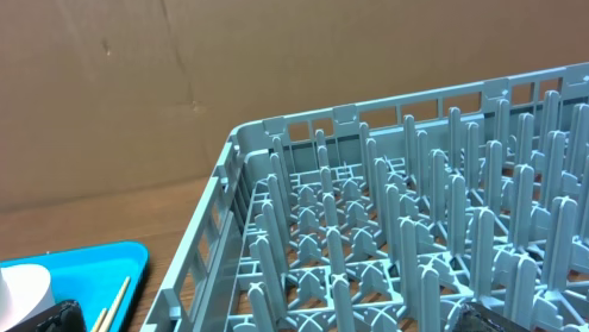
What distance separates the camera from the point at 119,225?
0.538 meters

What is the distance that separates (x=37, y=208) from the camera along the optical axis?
2.126ft

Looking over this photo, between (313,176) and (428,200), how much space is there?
158mm

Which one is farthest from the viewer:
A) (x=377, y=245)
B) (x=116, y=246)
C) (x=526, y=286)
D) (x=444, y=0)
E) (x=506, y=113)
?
(x=444, y=0)

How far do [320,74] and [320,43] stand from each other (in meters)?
0.043

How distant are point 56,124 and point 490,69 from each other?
663 millimetres

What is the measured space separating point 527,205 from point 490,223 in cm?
8.2

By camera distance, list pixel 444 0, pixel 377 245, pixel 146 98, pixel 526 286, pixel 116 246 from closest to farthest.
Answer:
1. pixel 526 286
2. pixel 377 245
3. pixel 116 246
4. pixel 444 0
5. pixel 146 98

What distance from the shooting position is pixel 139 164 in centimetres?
62.5

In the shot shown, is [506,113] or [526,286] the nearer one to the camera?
[526,286]

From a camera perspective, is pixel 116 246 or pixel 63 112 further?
pixel 63 112

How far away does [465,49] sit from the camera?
1.834 feet

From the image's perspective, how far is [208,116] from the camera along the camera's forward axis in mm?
593

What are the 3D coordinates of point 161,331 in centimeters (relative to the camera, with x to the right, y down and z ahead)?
(-7.8, 9.7, 21.6)

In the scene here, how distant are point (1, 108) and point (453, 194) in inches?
25.84

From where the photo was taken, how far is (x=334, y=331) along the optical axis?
299 mm

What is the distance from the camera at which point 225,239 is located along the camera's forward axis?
35.8 cm

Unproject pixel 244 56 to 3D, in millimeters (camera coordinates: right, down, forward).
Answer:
(-73, -157, 557)

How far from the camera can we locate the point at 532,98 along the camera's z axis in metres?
0.496

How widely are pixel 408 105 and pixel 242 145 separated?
0.222 meters

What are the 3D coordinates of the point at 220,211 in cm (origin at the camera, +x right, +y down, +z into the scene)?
(-7.3, 4.5, 37.6)

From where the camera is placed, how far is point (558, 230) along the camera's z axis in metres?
0.276

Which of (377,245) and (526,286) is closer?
(526,286)
